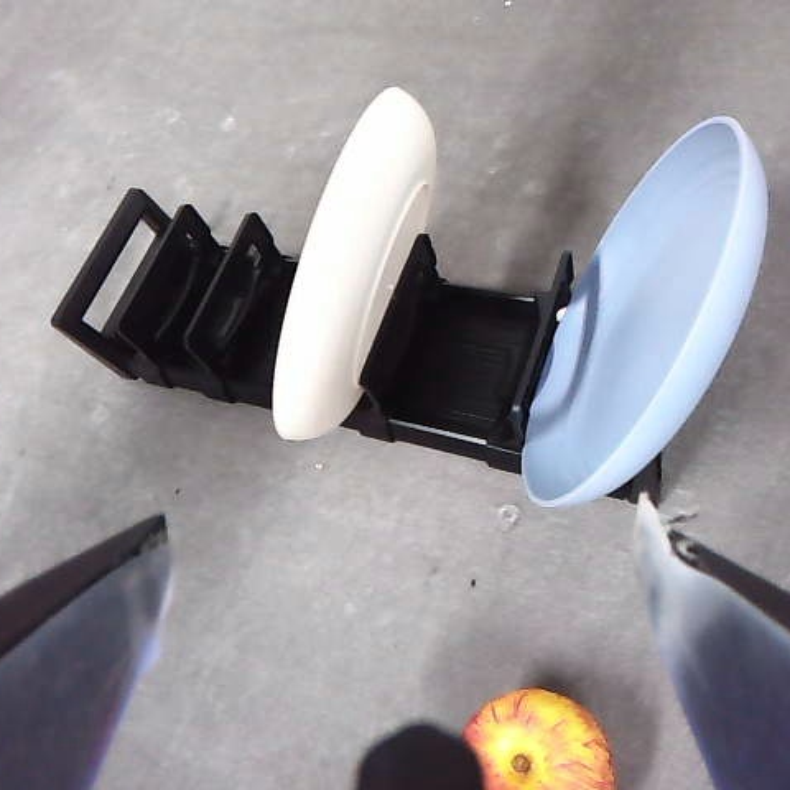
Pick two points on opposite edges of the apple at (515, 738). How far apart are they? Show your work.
Actual span ≈ 6.2 cm
Opposite edges: (464, 738), (606, 738)
Span in pixels = 606 - 464 = 142 px
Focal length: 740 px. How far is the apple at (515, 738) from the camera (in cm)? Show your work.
Depth = focal length · actual span / span in pixels = 740 · 6.2 / 142 = 32.3 cm
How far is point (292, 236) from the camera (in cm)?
58.0
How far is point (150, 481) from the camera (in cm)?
51.5
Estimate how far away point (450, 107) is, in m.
0.593
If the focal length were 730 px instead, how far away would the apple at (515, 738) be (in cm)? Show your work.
Depth = focal length · actual span / span in pixels = 730 · 6.2 / 142 = 31.9 cm
